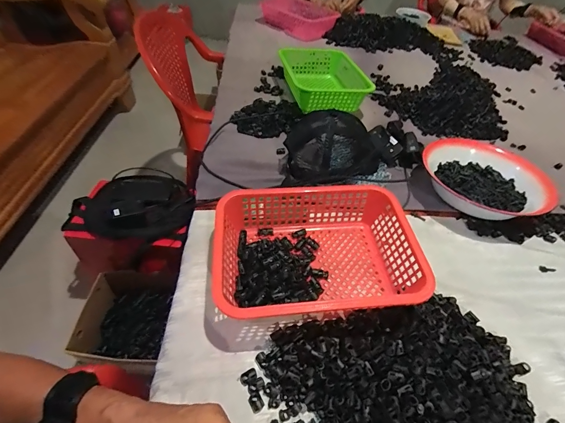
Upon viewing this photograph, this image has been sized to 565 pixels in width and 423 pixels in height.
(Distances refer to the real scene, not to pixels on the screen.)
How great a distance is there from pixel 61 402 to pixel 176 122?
1.313 metres

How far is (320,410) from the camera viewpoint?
0.373 metres

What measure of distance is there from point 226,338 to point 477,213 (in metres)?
0.542

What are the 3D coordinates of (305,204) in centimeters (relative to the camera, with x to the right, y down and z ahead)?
(4.0, -1.2, 53.4)

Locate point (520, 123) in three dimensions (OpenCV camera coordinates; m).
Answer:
(0.726, -0.270, 0.936)

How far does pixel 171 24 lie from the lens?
870mm

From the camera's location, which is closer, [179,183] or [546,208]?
[546,208]

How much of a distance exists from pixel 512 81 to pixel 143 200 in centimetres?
134.0

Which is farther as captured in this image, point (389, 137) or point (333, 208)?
point (389, 137)

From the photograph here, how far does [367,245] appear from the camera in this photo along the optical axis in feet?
1.788

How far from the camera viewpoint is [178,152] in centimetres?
135.7

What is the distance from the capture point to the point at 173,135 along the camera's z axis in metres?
1.471

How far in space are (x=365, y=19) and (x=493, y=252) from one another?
107.4cm

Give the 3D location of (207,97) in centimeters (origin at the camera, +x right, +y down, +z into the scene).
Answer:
(-33.5, -50.7, 136.2)

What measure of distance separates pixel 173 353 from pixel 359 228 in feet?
1.196

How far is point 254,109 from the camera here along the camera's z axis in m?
0.777

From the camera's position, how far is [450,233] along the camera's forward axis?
1.957 ft

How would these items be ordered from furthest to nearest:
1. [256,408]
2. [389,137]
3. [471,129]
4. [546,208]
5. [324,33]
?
[324,33] > [471,129] > [389,137] > [546,208] > [256,408]

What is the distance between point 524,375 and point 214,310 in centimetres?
44.7

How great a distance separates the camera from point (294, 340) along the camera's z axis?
0.424m

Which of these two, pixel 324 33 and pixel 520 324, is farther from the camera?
pixel 324 33

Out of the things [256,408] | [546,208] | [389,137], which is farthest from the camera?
[389,137]

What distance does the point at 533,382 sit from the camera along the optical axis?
425mm
